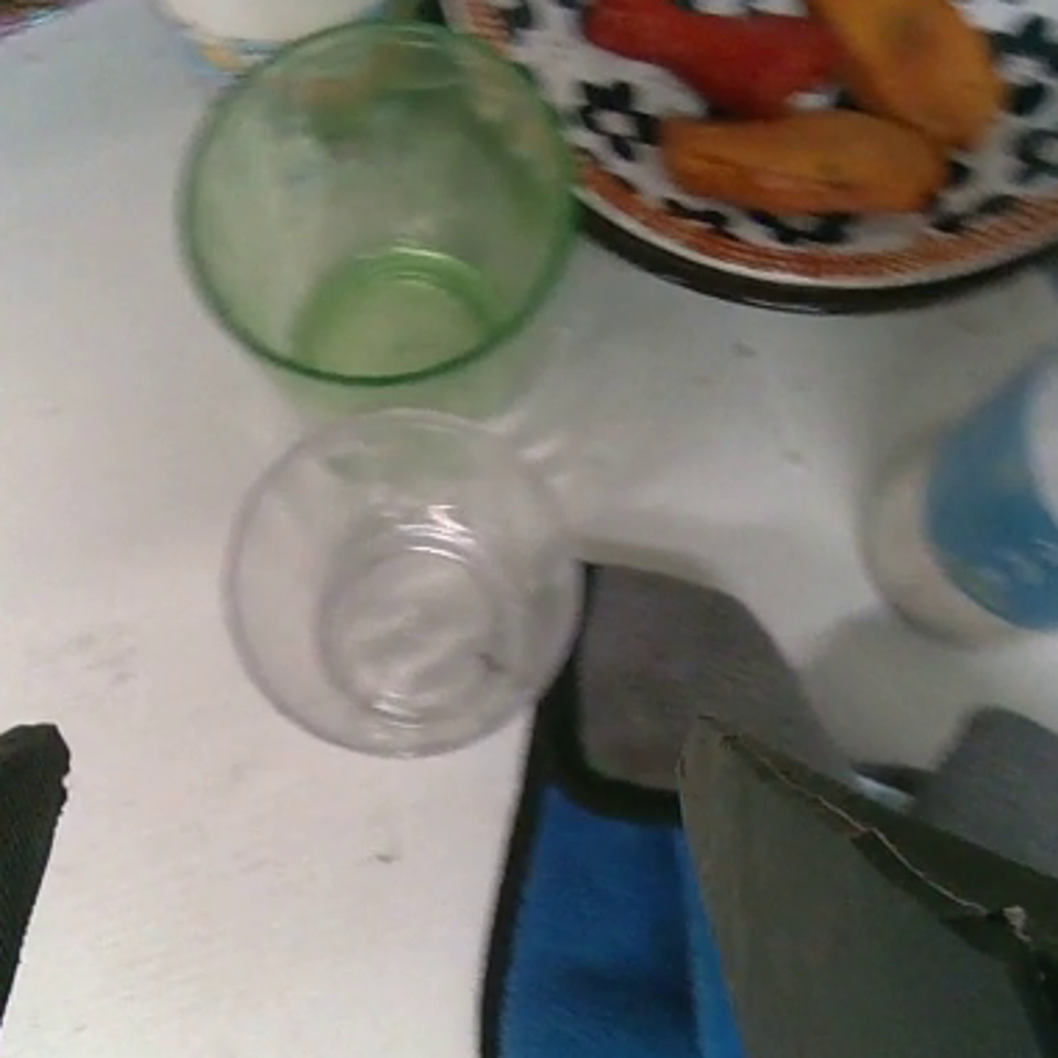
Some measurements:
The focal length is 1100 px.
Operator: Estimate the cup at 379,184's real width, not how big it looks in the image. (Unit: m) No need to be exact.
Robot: 0.08 m
